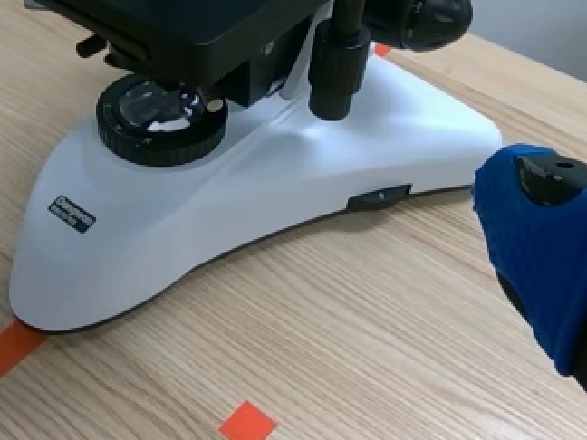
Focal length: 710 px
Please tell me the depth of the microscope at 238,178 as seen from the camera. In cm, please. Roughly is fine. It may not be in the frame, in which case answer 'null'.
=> 36 centimeters
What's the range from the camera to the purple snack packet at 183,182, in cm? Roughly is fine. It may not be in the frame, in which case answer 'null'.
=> null
